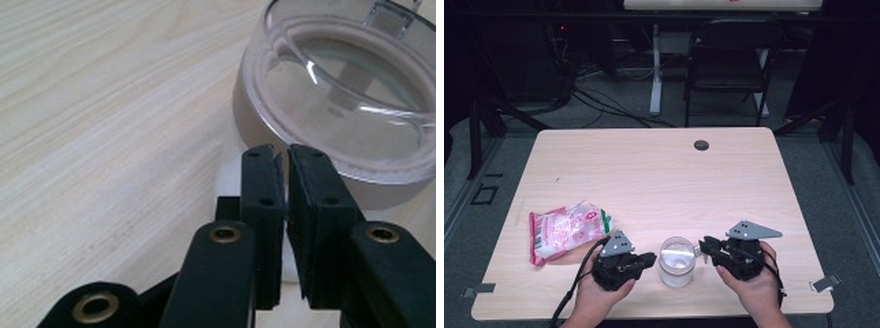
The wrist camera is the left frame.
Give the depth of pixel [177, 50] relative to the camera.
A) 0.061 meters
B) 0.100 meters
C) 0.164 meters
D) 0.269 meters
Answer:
D) 0.269 meters
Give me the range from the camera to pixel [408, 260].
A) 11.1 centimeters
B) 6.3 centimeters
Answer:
B) 6.3 centimeters
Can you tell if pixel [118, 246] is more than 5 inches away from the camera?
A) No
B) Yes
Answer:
B) Yes
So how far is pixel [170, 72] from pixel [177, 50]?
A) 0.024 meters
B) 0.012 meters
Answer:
A) 0.024 meters
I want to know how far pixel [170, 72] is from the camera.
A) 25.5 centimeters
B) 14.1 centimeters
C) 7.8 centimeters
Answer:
A) 25.5 centimeters
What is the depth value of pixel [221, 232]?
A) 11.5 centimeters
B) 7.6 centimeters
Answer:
B) 7.6 centimeters
